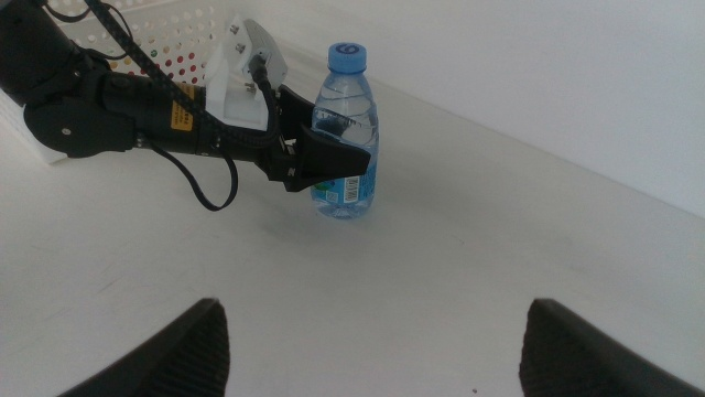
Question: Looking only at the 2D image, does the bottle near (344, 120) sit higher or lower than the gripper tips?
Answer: higher

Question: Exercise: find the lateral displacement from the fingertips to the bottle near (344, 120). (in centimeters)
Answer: left: 1.5 cm

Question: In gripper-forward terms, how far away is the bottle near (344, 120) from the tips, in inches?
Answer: 12.3 in

